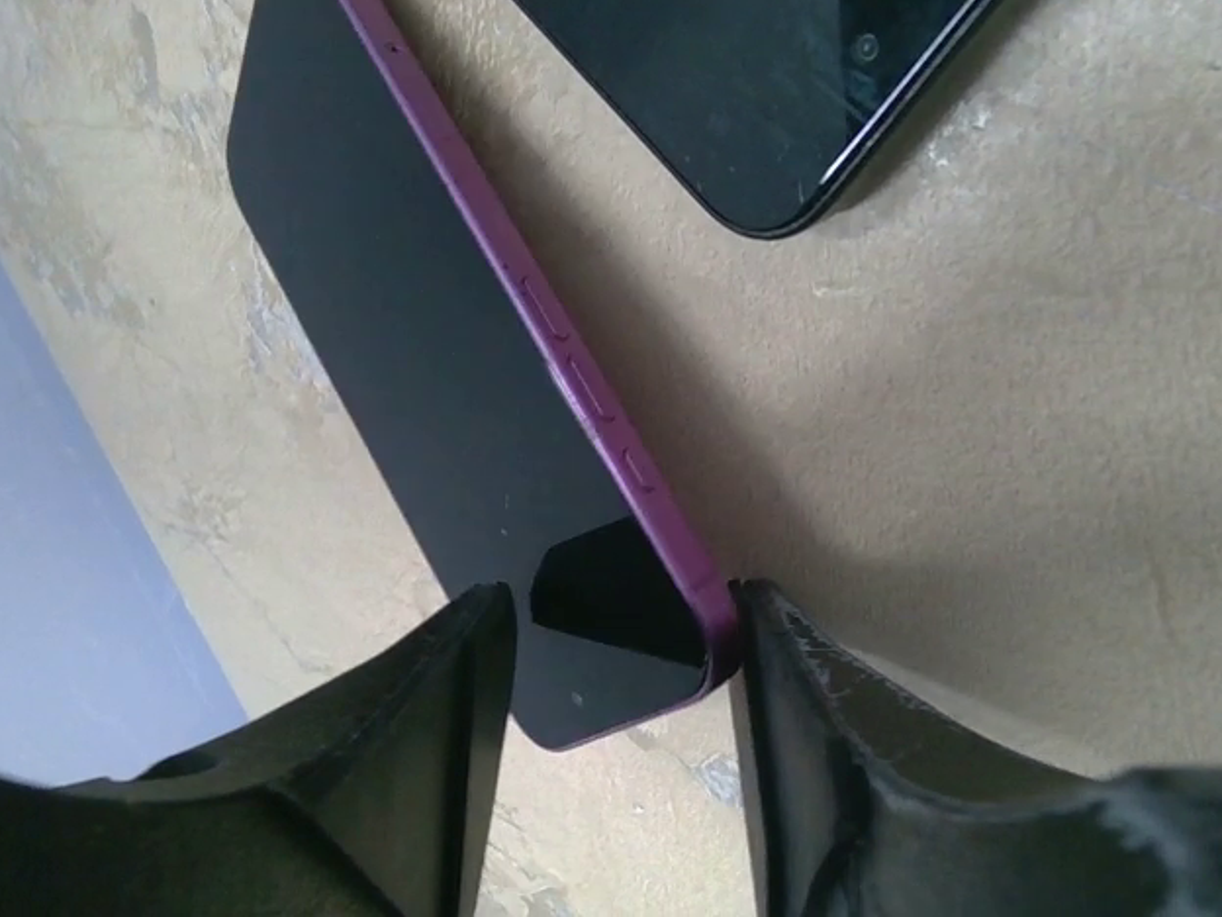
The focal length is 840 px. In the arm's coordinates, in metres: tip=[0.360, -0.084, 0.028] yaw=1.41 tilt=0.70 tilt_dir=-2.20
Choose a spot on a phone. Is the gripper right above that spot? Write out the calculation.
Phone: pixel (539, 510)
Where the gripper would land: (626, 597)
Offset right in the image ≈ -0.018 m
Offset up in the image ≈ 0.012 m
Image right, in the arm's axes = (cos(yaw), sin(yaw)) = (cos(1.41), sin(1.41)) = (0.160, 0.987)
Image up, in the arm's axes = (-sin(yaw), cos(yaw)) = (-0.987, 0.160)
Move = offset right × image right + offset up × image up = -0.018 × (0.160, 0.987) + 0.012 × (-0.987, 0.160) = (-0.015, -0.016) m
Goal = tip + move = (0.360, -0.084) + (-0.015, -0.016) = (0.345, -0.100) m
Length of the move = √((-0.015)² + (-0.016)²) = 0.022 m
Lined up (within 0.02 m)? 0.022 ≥ 0.02, so no
